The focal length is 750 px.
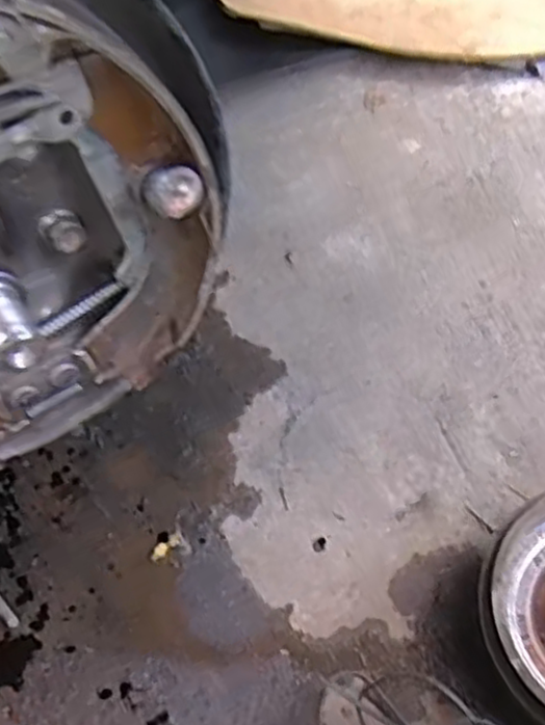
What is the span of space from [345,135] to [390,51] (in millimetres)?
155

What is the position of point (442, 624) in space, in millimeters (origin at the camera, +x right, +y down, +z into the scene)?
(160, 248, 671)

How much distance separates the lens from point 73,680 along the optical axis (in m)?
0.69

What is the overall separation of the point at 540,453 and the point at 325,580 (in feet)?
0.87

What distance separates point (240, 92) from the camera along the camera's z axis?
1162 millimetres

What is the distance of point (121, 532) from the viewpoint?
0.78 metres

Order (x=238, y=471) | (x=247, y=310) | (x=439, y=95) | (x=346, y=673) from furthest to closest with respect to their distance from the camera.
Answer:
(x=439, y=95) → (x=247, y=310) → (x=238, y=471) → (x=346, y=673)

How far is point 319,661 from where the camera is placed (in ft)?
2.19

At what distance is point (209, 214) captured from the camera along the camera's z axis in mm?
332

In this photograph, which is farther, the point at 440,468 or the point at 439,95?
the point at 439,95

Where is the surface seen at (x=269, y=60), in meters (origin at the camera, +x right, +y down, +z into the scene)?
(0.001, -0.450, 1.197)

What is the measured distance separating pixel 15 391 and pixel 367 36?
96.6 centimetres

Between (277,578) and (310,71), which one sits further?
(310,71)

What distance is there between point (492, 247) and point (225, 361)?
36.6cm

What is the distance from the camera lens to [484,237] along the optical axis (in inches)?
37.55

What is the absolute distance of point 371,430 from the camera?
80.1cm

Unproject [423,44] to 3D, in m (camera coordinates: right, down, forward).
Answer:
(0.224, -0.460, 1.134)

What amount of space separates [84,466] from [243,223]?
0.37 metres

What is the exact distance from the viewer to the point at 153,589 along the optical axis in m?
0.73

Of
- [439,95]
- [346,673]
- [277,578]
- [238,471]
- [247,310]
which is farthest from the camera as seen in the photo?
[439,95]

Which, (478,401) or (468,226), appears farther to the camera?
(468,226)

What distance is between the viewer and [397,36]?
113.0 cm

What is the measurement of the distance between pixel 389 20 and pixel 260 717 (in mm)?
982
